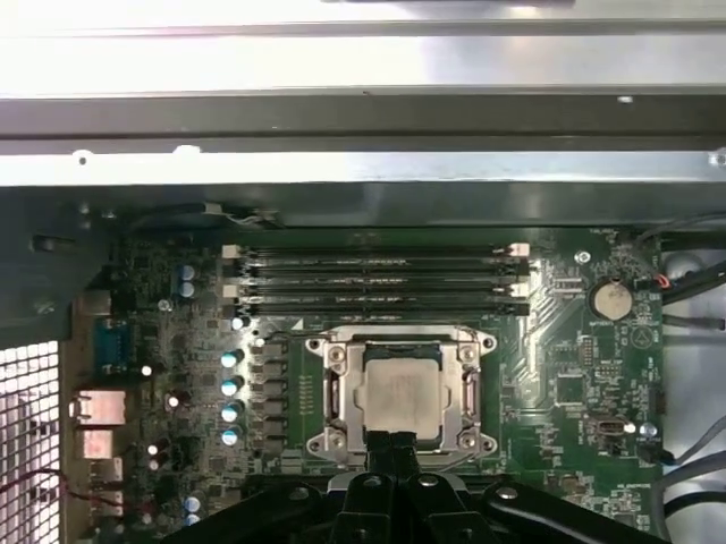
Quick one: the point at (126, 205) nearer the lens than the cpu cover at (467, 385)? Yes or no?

yes

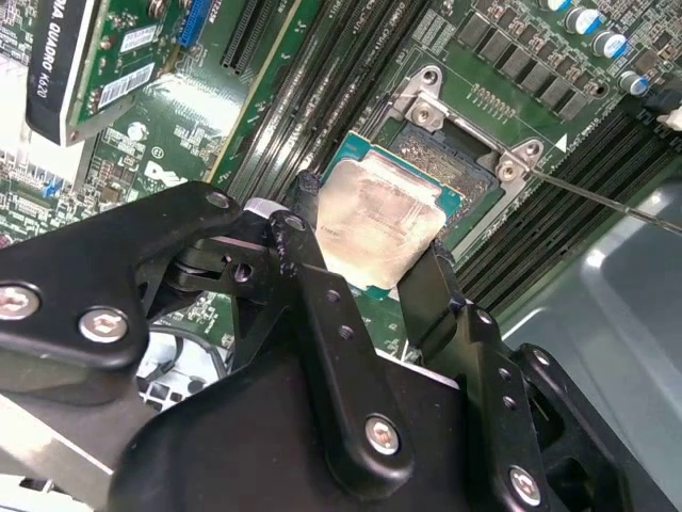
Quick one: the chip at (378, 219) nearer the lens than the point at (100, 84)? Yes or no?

no

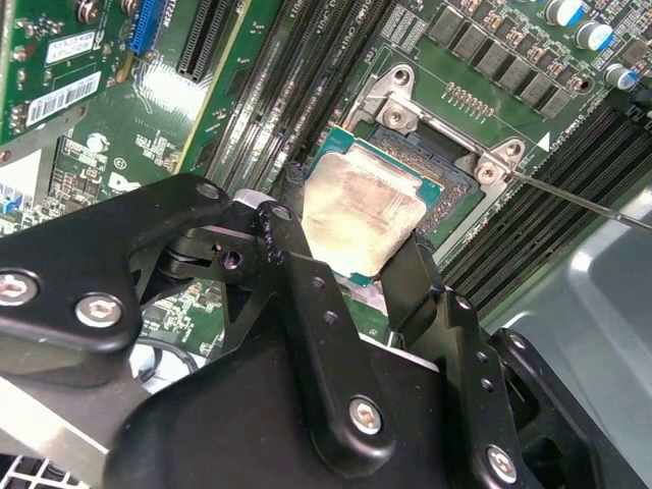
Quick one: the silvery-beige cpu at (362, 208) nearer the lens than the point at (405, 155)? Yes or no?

yes

